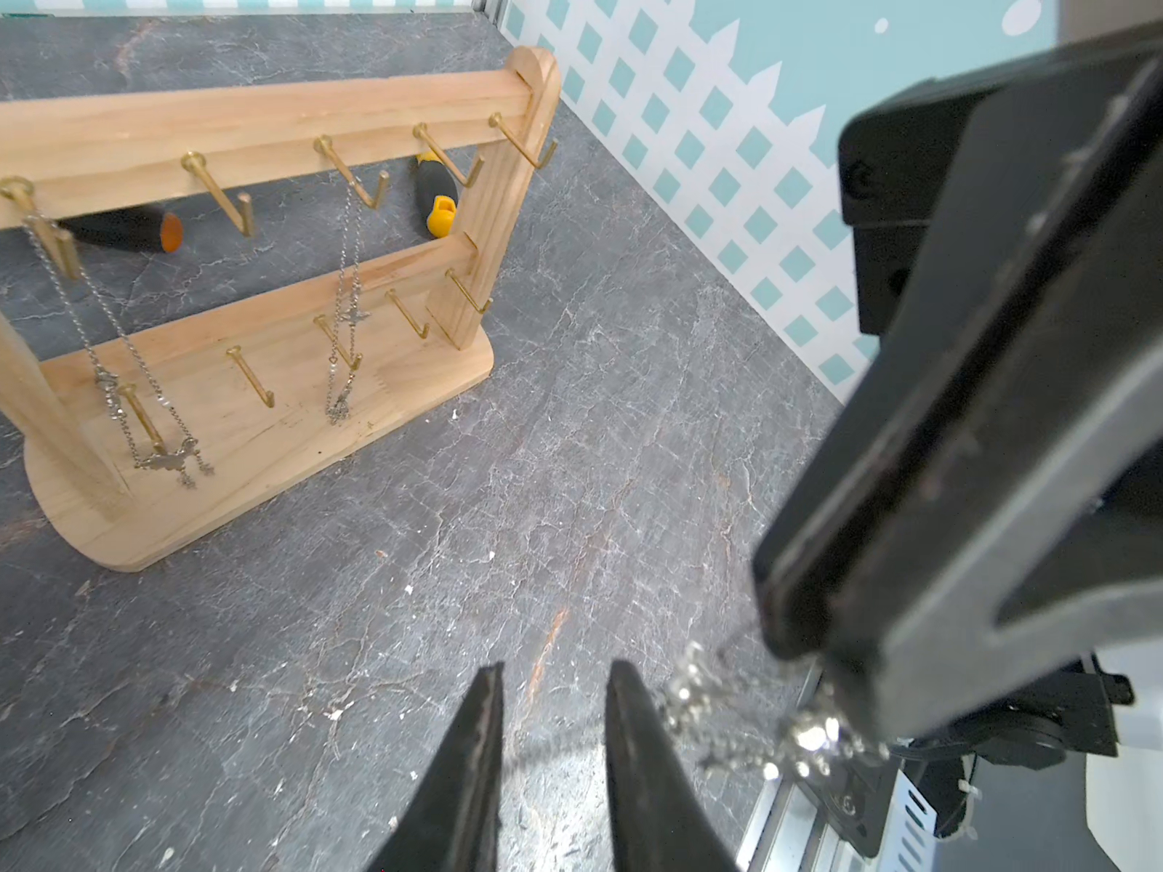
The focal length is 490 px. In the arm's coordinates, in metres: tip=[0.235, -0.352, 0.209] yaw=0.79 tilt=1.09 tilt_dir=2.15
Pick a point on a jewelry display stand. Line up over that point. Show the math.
Jewelry display stand: at (89, 155)
Spot straight below the gripper: (553, 698)
Error right in the picture ≈ -0.125 m
Error up in the picture ≈ 0.114 m
Picture right, in the arm's axes = (cos(yaw), sin(yaw)) = (cos(0.79), sin(0.79)) = (0.704, 0.710)
Picture up, in the arm's axes = (-sin(yaw), cos(yaw)) = (-0.710, 0.704)
Move = error right × picture right + error up × picture up = -0.125 × (0.704, 0.710) + 0.114 × (-0.710, 0.704) = (-0.169, -0.008) m
New position = tip + move = (0.235, -0.352) + (-0.169, -0.008) = (0.066, -0.360) m
Distance to move = √((-0.169)² + (-0.008)²) = 0.169 m
Lined up before the move (within 0.02 m)? 0.169 ≥ 0.02, so no
